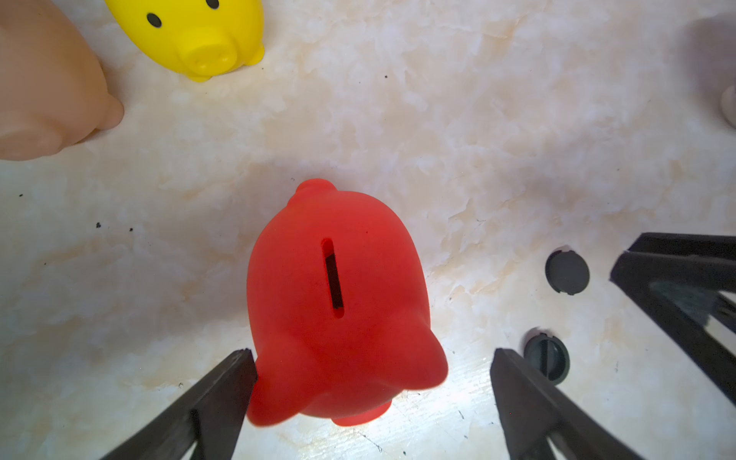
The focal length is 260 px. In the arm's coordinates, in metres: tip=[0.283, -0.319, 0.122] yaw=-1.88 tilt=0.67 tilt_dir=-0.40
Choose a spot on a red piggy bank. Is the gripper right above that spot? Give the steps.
Red piggy bank: at (338, 302)
Going straight down, the gripper lands at: (370, 364)
Offset right in the image ≈ -0.014 m
Offset up in the image ≈ 0.021 m
Image right, in the arm's axes = (cos(yaw), sin(yaw)) = (cos(-1.88), sin(-1.88)) = (-0.304, -0.953)
Image up, in the arm's axes = (-sin(yaw), cos(yaw)) = (0.953, -0.304)
Move = offset right × image right + offset up × image up = -0.014 × (-0.304, -0.953) + 0.021 × (0.953, -0.304) = (0.024, 0.007) m
New position = tip + move = (0.283, -0.319) + (0.024, 0.007) = (0.307, -0.312) m
Distance to move = √(0.024² + 0.007²) = 0.025 m
Lined up (within 0.02 m)? 0.025 ≥ 0.02, so no
